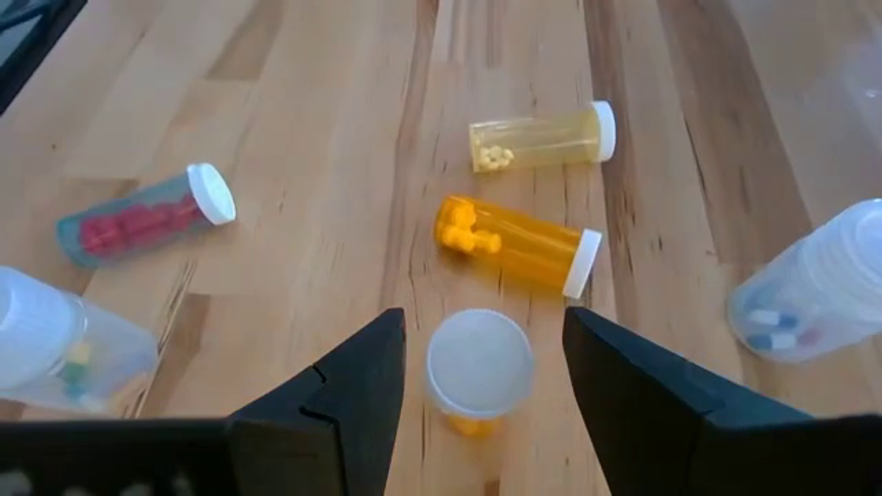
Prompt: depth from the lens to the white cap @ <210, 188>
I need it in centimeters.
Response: About 18.4cm.

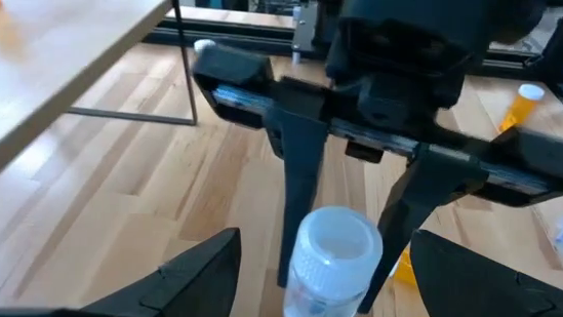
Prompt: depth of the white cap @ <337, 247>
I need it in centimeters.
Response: About 12.4cm.

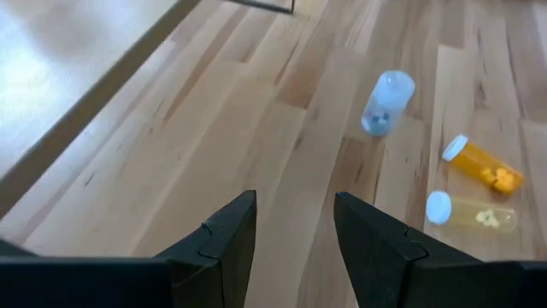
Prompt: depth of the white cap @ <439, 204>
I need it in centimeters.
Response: About 23.0cm.

